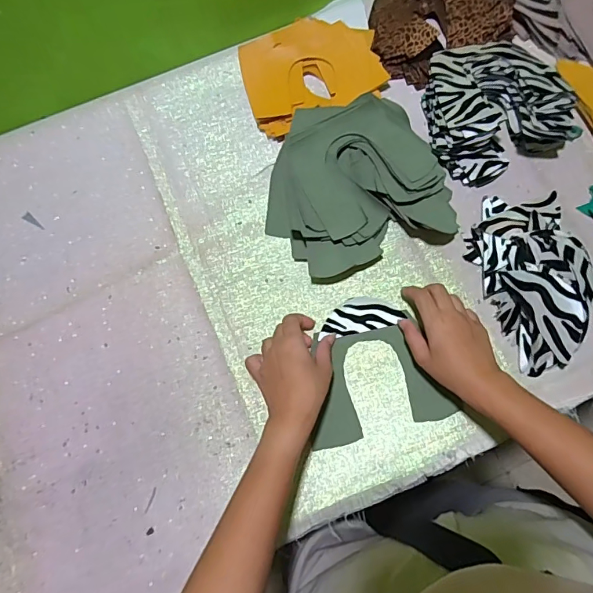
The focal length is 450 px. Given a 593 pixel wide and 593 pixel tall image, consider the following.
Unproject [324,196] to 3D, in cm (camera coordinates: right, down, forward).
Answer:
(3.4, -11.8, 51.6)

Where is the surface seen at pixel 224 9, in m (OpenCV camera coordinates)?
(-0.094, -0.382, 0.579)

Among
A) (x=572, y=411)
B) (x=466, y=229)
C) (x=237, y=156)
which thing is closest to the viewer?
(x=572, y=411)

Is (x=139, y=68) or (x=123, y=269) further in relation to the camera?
(x=139, y=68)

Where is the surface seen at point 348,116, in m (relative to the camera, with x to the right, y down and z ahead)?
(0.063, -0.217, 0.522)

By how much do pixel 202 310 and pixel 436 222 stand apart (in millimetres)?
296

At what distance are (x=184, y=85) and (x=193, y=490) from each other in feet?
1.698

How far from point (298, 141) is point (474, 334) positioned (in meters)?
0.292

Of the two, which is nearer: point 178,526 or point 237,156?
point 178,526

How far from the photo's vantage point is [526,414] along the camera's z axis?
38.0 centimetres

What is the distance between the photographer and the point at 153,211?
1.925 ft

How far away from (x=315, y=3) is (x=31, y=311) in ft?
1.810

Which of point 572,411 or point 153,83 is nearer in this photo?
point 572,411

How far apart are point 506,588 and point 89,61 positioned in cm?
70.0

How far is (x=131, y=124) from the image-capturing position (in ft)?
2.047

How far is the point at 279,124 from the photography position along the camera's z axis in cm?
57.8

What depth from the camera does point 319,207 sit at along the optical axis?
0.515m

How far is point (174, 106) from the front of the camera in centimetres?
62.4

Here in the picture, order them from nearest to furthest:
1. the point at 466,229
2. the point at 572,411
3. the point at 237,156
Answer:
the point at 572,411, the point at 466,229, the point at 237,156

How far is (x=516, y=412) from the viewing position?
0.385m

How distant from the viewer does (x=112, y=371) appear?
0.544 meters

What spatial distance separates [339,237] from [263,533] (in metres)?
0.298

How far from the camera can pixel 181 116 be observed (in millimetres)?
618
